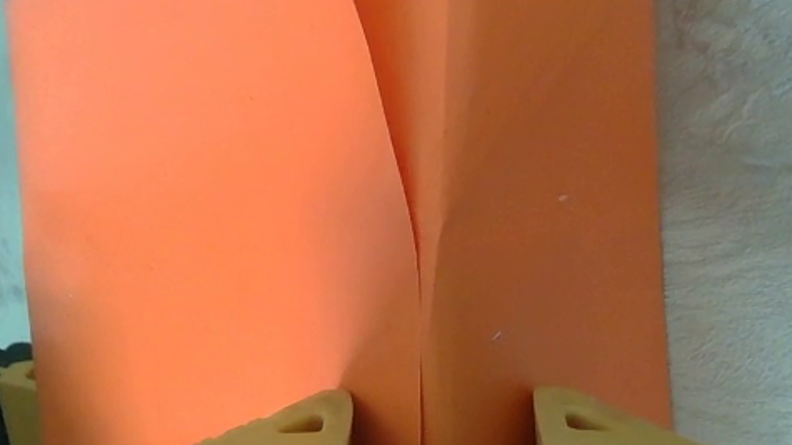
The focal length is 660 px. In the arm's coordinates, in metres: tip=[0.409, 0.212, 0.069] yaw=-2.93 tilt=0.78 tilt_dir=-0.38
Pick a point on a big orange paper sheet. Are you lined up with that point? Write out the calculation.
Big orange paper sheet: at (229, 265)
Spot straight below the gripper: (451, 422)
Error right in the image ≈ -0.033 m
Error up in the image ≈ 0.021 m
Image right, in the arm's axes = (cos(yaw), sin(yaw)) = (cos(-2.93), sin(-2.93)) = (-0.978, -0.210)
Image up, in the arm's axes = (-sin(yaw), cos(yaw)) = (0.210, -0.978)
Move = error right × image right + error up × image up = -0.033 × (-0.978, -0.210) + 0.021 × (0.210, -0.978) = (0.037, -0.014) m
Goal = tip + move = (0.409, 0.212) + (0.037, -0.014) = (0.446, 0.198) m
Distance to move = √(0.037² + (-0.014)²) = 0.040 m
Lined up (within 0.02 m)? 0.040 ≥ 0.02, so no
